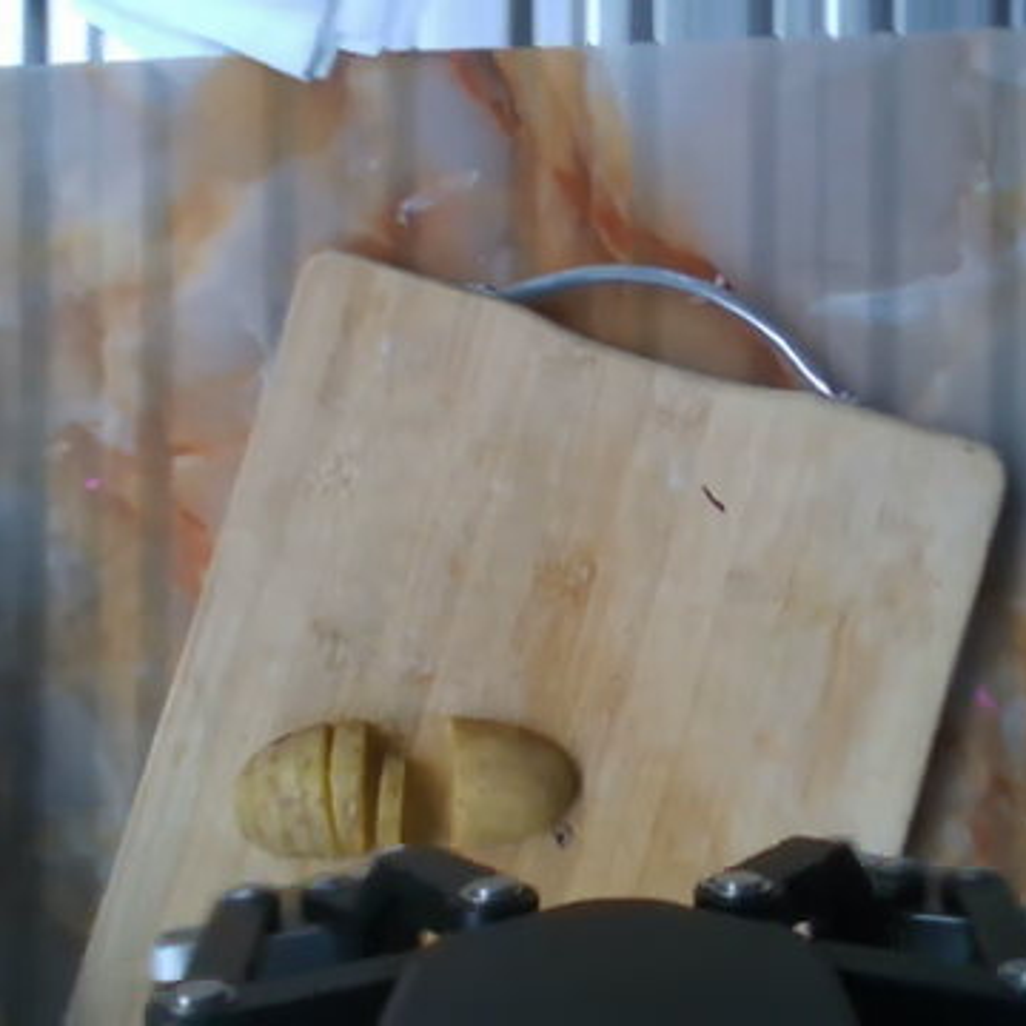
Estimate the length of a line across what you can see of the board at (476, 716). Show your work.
Actual size ≈ 23.2 cm
Opposite edges: (191, 632), (902, 843)
Size in pixels = sqrt((902 - 191)^2 + (843 - 632)^2) = 742 px
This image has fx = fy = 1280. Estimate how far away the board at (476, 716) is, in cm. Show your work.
Depth = focal length * actual size / size in pixels = 1280 * 23.2 / 742 = 40.0 cm
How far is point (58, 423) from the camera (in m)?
0.420
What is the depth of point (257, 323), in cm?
42.2
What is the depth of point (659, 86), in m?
0.425
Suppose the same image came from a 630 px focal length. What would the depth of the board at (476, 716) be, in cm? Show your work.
Depth = focal length * actual size / size in pixels = 630 * 23.2 / 742 = 19.7 cm
